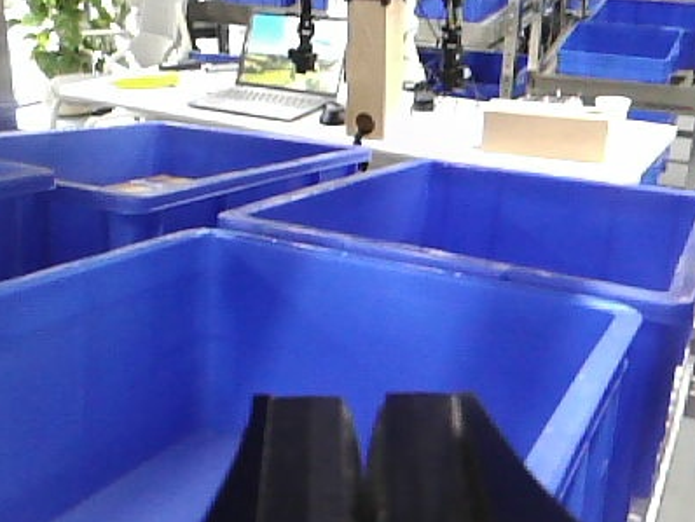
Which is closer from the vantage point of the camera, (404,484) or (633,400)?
(404,484)

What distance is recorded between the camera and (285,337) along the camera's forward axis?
24.33 inches

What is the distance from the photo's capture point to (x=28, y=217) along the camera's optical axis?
2.323ft

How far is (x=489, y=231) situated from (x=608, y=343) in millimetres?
520

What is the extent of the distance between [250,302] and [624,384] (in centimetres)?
27.4

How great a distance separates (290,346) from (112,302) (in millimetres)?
136

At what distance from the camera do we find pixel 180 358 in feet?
1.982

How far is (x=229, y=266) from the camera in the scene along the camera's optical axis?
0.621 m

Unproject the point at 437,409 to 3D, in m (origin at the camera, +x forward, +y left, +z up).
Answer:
(0.112, -0.012, -0.019)

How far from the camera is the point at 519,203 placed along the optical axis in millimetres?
986

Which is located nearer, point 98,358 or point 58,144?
point 98,358

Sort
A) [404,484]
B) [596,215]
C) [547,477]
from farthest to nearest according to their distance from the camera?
[596,215] > [547,477] > [404,484]

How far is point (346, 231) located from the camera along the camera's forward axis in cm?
84.8

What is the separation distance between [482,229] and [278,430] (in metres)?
0.911

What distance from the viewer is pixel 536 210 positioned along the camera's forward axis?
0.982 m

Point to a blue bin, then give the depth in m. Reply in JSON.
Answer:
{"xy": [63, 404], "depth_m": 0.503}

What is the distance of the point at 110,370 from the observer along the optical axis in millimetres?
538

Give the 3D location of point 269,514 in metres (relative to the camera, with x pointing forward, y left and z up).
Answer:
(0.093, 0.008, -0.027)
